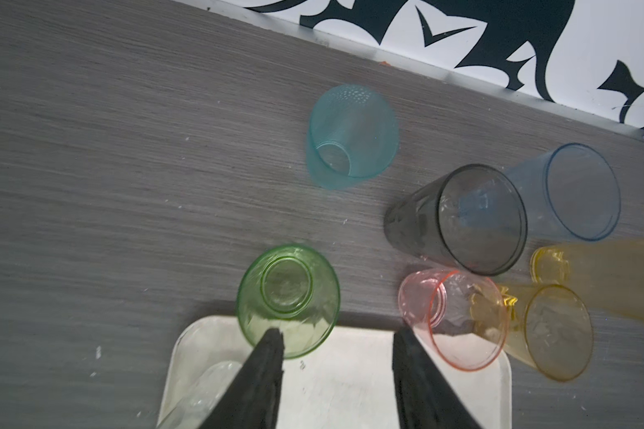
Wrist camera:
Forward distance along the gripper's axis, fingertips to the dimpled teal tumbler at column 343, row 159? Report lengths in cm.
26.3

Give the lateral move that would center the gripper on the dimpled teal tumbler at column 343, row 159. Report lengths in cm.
1.4 to the right

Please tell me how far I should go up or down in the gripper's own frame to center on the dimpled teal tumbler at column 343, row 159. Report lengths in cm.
3.8 down

